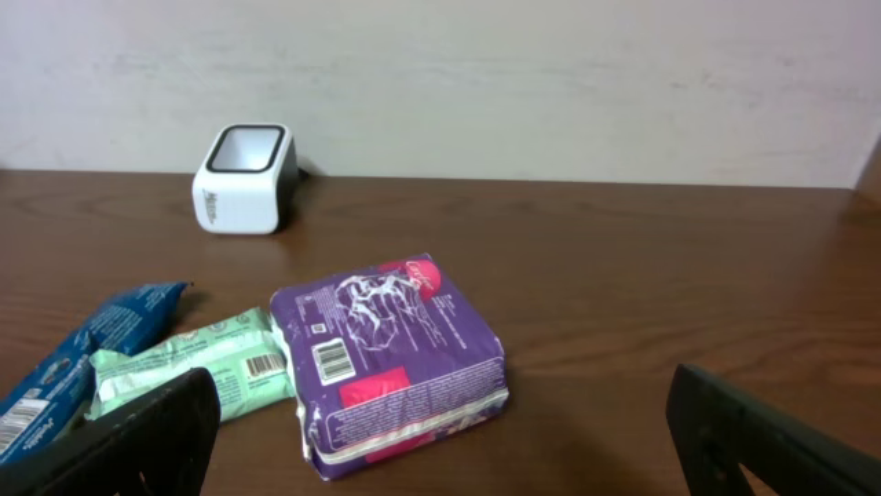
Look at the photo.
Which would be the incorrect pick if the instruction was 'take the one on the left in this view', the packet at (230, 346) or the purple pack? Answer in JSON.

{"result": "the purple pack"}

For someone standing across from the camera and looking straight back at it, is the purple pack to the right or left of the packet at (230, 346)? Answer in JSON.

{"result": "left"}

